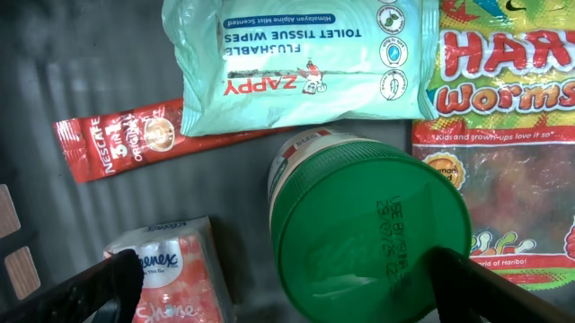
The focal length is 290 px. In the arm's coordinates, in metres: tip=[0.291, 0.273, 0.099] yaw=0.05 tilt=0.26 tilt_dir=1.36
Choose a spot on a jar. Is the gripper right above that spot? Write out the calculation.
Jar: at (368, 234)
Spot straight below the gripper: (285, 265)
Gap right in the picture ≈ 0.026 m
Gap up in the picture ≈ 0.014 m
Picture right, in the arm's axes = (cos(yaw), sin(yaw)) = (cos(0.05), sin(0.05)) = (0.999, 0.050)
Picture up, in the arm's axes = (-sin(yaw), cos(yaw)) = (-0.050, 0.999)
Move = gap right · picture right + gap up · picture up = 0.026 · (0.999, 0.050) + 0.014 · (-0.050, 0.999) = (0.025, 0.015) m
Target = tip + move = (0.291, 0.273) + (0.025, 0.015) = (0.316, 0.288) m
Distance to move = √(0.025² + 0.015²) = 0.029 m
Lined up (within 0.02 m)? 0.029 ≥ 0.02, so no
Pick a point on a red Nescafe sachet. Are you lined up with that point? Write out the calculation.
Red Nescafe sachet: at (118, 143)
Spot straight below the gripper: (285, 265)
Gap right in the picture ≈ -0.086 m
Gap up in the picture ≈ 0.031 m
Picture right, in the arm's axes = (cos(yaw), sin(yaw)) = (cos(0.05), sin(0.05)) = (0.999, 0.050)
Picture up, in the arm's axes = (-sin(yaw), cos(yaw)) = (-0.050, 0.999)
Move = gap right · picture right + gap up · picture up = -0.086 · (0.999, 0.050) + 0.031 · (-0.050, 0.999) = (-0.087, 0.027) m
Target = tip + move = (0.291, 0.273) + (-0.087, 0.027) = (0.204, 0.300) m
Distance to move = √((-0.087)² + 0.027²) = 0.091 m
Lined up (within 0.02 m)? 0.091 ≥ 0.02, so no
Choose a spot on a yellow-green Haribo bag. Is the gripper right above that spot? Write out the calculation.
Yellow-green Haribo bag: at (503, 107)
Spot straight below the gripper: (285, 265)
Gap right in the picture ≈ 0.115 m
Gap up in the picture ≈ 0.051 m
Picture right, in the arm's axes = (cos(yaw), sin(yaw)) = (cos(0.05), sin(0.05)) = (0.999, 0.050)
Picture up, in the arm's axes = (-sin(yaw), cos(yaw)) = (-0.050, 0.999)
Move = gap right · picture right + gap up · picture up = 0.115 · (0.999, 0.050) + 0.051 · (-0.050, 0.999) = (0.112, 0.057) m
Target = tip + move = (0.291, 0.273) + (0.112, 0.057) = (0.403, 0.330) m
Distance to move = √(0.112² + 0.057²) = 0.126 m
Lined up (within 0.02 m)? 0.126 ≥ 0.02, so no
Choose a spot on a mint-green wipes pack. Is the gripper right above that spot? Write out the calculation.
Mint-green wipes pack: at (305, 62)
Spot straight below the gripper: (285, 265)
Gap right in the picture ≈ 0.013 m
Gap up in the picture ≈ 0.071 m
Picture right, in the arm's axes = (cos(yaw), sin(yaw)) = (cos(0.05), sin(0.05)) = (0.999, 0.050)
Picture up, in the arm's axes = (-sin(yaw), cos(yaw)) = (-0.050, 0.999)
Move = gap right · picture right + gap up · picture up = 0.013 · (0.999, 0.050) + 0.071 · (-0.050, 0.999) = (0.009, 0.072) m
Target = tip + move = (0.291, 0.273) + (0.009, 0.072) = (0.300, 0.345) m
Distance to move = √(0.009² + 0.072²) = 0.073 m
Lined up (within 0.02 m)? 0.073 ≥ 0.02, so no
